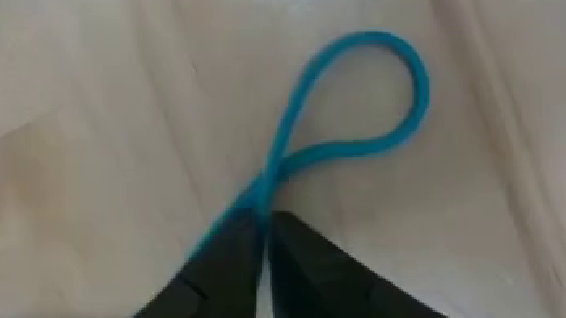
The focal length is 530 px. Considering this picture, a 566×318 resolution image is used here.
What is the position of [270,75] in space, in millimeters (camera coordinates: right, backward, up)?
(-2, -92, 15)

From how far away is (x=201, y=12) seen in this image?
0.289 ft

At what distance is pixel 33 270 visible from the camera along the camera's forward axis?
9.4 cm

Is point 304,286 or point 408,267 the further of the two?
point 408,267

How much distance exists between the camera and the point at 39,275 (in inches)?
3.71

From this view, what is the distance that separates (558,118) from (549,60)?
1.1cm

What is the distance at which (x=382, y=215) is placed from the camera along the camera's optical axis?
10.0 centimetres

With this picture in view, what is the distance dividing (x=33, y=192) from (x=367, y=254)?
2.48 inches

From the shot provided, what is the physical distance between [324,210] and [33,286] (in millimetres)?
57

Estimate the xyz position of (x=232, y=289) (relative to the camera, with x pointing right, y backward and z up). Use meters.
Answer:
(-0.007, -0.070, -0.018)

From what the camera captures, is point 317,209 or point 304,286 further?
point 317,209

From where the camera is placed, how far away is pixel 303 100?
0.307 feet

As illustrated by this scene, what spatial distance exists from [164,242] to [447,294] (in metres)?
0.055

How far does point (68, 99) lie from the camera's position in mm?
88

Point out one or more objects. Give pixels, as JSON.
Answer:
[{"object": "blue band", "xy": [342, 129]}]

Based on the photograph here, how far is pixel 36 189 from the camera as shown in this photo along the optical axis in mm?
91

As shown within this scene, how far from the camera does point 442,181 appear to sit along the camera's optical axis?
0.100 meters
